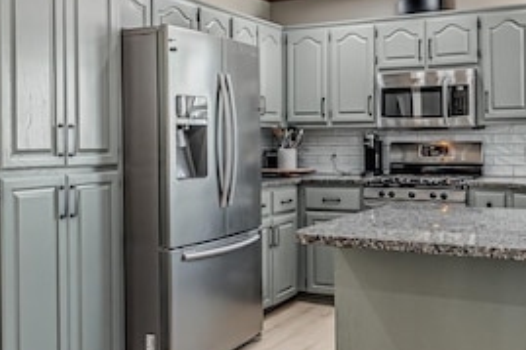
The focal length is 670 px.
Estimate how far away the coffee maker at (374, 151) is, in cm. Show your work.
Opposite edges: (373, 132), (373, 175)
Actual span ≈ 35.6 cm
Span in the image = 175 - 132 = 43 px
Depth = focal length * actual span / span in the image = 670 * 35.6 / 43 = 554.7 cm
